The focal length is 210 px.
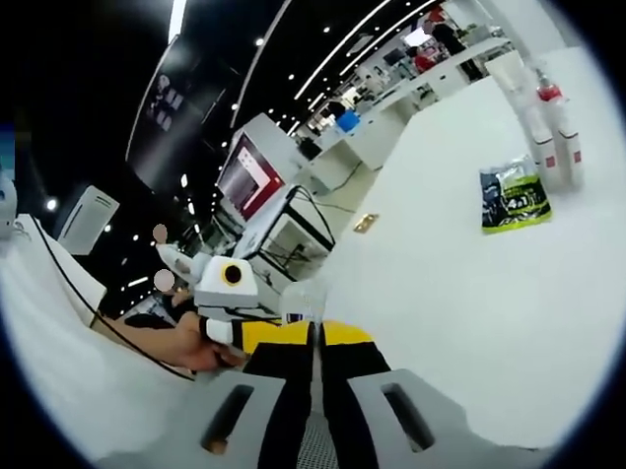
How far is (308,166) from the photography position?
3.950 metres

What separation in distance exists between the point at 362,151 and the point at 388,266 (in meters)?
2.932

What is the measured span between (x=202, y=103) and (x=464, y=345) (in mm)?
789

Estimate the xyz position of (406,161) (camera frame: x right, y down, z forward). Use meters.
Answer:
(0.305, -0.239, 0.602)

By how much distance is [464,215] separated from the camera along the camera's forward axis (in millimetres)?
278

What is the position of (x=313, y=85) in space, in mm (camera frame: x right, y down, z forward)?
(-13, -4218, 4800)

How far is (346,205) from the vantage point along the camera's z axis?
9.737 feet

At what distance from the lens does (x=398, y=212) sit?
0.445 m

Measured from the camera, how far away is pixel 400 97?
2068mm

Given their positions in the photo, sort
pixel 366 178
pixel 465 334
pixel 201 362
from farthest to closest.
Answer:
pixel 366 178, pixel 201 362, pixel 465 334

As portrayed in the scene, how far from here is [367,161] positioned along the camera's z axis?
2.996 meters

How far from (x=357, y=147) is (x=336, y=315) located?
2986 mm

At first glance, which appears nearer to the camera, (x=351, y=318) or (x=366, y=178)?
(x=351, y=318)

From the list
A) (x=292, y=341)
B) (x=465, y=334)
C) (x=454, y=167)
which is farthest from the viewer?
(x=454, y=167)

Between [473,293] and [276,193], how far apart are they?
590mm

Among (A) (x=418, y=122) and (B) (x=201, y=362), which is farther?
(A) (x=418, y=122)

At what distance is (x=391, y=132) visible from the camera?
2441 millimetres

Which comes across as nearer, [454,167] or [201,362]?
[201,362]

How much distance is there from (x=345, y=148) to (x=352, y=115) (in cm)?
104.0

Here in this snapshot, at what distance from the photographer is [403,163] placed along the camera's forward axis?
0.608m

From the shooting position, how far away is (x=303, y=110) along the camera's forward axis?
5.045 metres

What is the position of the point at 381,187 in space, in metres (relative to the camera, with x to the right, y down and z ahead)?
(0.211, -0.145, 0.612)

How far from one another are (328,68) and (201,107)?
19.861 ft
